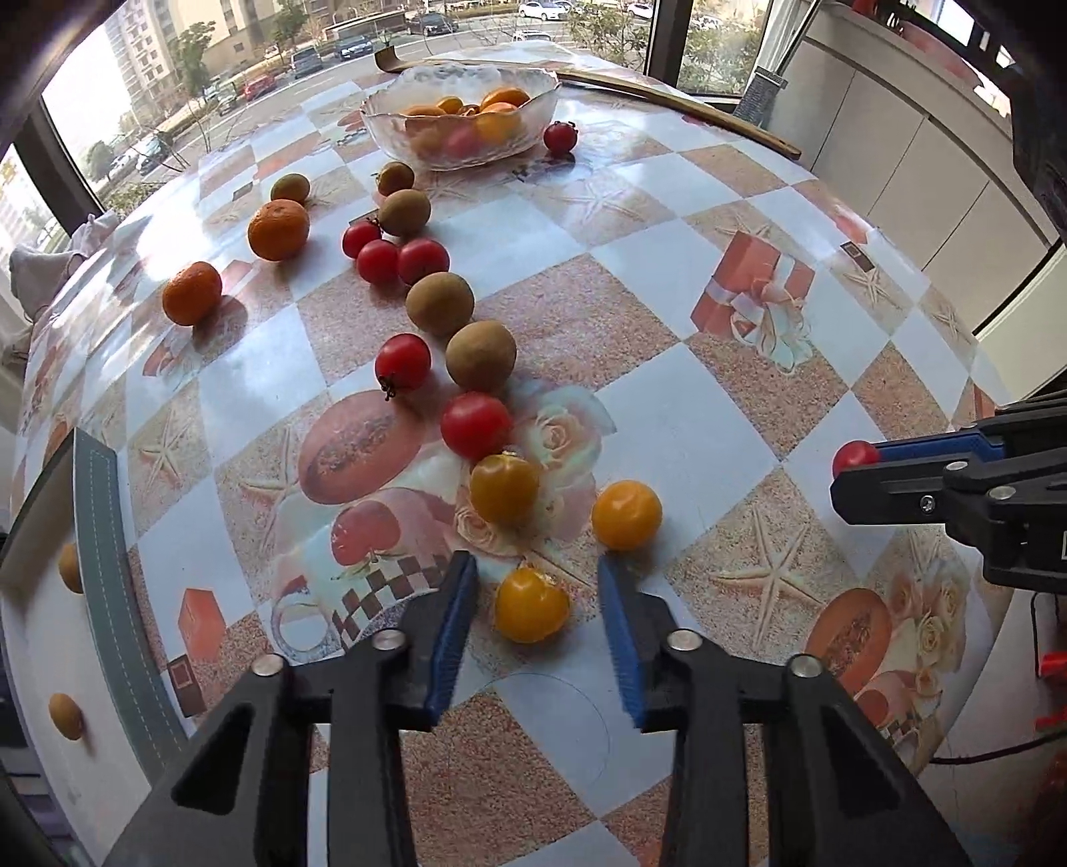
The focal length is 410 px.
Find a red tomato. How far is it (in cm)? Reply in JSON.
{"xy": [475, 423], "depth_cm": 12.6}
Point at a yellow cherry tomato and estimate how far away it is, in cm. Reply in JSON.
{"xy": [531, 609], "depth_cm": 10.8}
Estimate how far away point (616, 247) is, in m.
0.18
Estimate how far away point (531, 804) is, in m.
0.10
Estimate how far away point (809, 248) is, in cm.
18.9
